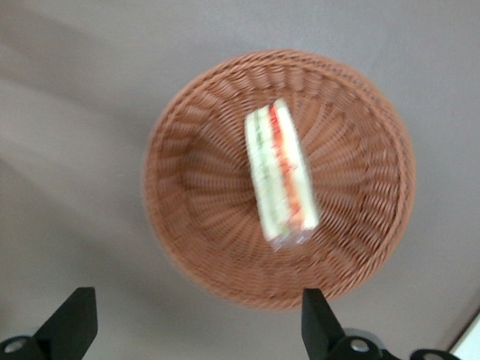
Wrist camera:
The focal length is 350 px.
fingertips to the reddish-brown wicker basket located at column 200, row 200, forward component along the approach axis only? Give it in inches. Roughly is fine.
11 in.
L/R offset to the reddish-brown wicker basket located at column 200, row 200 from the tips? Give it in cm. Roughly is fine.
2 cm to the left.
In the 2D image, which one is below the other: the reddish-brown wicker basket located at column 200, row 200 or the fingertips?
The fingertips.
